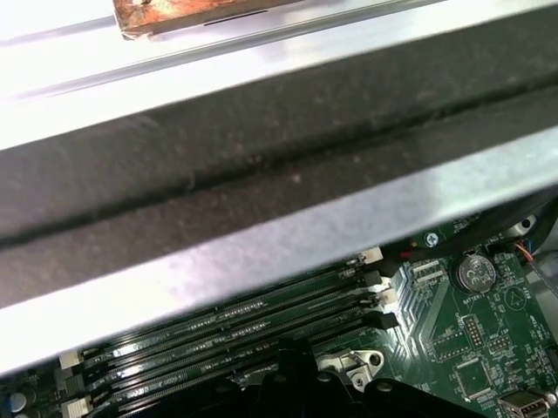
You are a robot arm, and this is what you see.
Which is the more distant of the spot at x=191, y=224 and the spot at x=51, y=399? the spot at x=51, y=399
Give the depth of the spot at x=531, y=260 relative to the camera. around 168 mm
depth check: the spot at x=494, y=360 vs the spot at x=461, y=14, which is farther the spot at x=461, y=14
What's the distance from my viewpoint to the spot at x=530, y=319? around 182 mm
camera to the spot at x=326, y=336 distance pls around 170 mm
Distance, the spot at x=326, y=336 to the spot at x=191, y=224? around 155 mm
